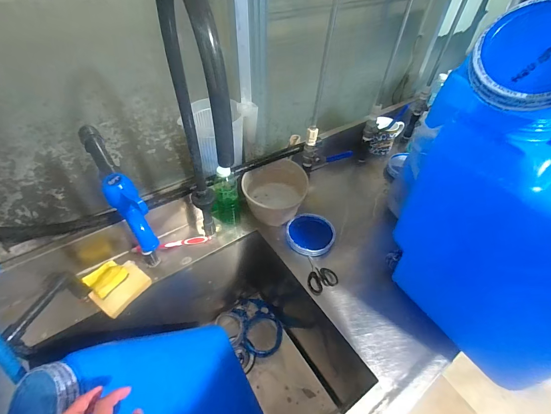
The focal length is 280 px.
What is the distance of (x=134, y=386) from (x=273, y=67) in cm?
96.8

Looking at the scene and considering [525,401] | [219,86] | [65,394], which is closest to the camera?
[219,86]

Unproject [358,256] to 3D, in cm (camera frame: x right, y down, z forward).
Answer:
(25.9, 15.2, 87.3)

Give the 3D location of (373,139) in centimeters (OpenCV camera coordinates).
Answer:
(33.1, -22.7, 94.6)

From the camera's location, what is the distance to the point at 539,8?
0.306 metres

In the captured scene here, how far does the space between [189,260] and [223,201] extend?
0.547 feet

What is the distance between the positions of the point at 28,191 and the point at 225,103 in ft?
1.991

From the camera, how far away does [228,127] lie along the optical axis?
0.310 metres

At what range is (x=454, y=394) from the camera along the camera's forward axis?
49.71 inches

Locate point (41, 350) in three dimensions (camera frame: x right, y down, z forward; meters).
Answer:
(-0.464, 0.284, 0.556)

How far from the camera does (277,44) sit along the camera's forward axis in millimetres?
960

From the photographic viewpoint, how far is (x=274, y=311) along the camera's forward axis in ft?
3.136

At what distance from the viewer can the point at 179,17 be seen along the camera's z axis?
58.7cm

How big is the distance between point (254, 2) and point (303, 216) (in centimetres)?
51.5

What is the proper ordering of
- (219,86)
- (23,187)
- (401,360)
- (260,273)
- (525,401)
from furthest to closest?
(525,401), (260,273), (23,187), (401,360), (219,86)

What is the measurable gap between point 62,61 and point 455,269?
812 millimetres

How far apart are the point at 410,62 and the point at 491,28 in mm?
804

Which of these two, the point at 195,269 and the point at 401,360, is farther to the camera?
the point at 195,269

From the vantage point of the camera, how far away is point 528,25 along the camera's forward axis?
31.0cm

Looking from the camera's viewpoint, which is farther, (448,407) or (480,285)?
(448,407)

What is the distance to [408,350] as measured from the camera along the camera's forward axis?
1.830 feet

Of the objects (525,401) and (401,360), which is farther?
(525,401)

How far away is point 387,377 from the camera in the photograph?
523mm
